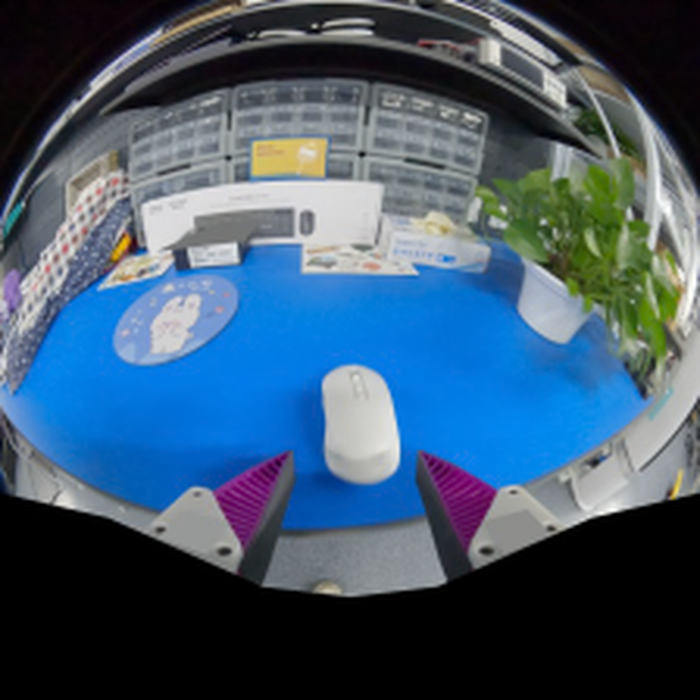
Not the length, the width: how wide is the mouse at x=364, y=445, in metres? 0.054 metres
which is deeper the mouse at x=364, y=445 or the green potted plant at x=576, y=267 the green potted plant
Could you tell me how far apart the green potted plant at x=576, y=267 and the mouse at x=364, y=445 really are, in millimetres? 398 millimetres
